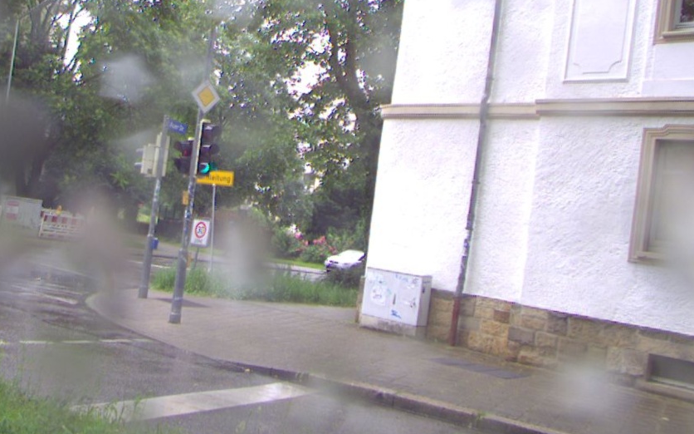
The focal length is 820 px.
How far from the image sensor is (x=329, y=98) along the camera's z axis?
82.7 feet

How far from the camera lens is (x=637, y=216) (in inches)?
490

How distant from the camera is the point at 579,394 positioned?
432 inches

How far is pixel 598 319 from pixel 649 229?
1383 millimetres

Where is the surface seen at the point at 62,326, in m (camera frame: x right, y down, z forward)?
(-3.86, 1.45, 10.69)

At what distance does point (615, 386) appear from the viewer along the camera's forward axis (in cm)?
1234

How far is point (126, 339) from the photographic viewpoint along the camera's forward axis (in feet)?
34.9

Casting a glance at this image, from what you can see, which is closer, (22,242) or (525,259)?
(525,259)

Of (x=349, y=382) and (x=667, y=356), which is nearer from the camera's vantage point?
(x=349, y=382)

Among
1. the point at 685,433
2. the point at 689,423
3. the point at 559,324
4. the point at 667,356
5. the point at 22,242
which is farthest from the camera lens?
the point at 22,242

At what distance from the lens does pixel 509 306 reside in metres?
13.7

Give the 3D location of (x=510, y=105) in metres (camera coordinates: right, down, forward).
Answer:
(2.54, -1.73, 13.96)

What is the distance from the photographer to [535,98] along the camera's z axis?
1382 cm

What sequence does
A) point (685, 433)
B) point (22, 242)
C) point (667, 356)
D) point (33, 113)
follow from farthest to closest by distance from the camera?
point (33, 113) → point (22, 242) → point (667, 356) → point (685, 433)

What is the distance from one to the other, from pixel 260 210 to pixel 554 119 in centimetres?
4429

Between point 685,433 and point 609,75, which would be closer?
point 685,433

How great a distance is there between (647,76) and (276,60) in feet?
36.6

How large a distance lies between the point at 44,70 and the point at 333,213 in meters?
37.0

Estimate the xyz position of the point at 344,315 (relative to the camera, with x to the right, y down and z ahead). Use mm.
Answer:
(-103, 1955, 17196)

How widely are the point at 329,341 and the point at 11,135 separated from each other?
26996mm

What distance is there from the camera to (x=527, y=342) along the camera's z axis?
1308 cm

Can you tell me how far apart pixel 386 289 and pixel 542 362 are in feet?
9.29

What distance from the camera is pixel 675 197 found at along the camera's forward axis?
42.0 feet
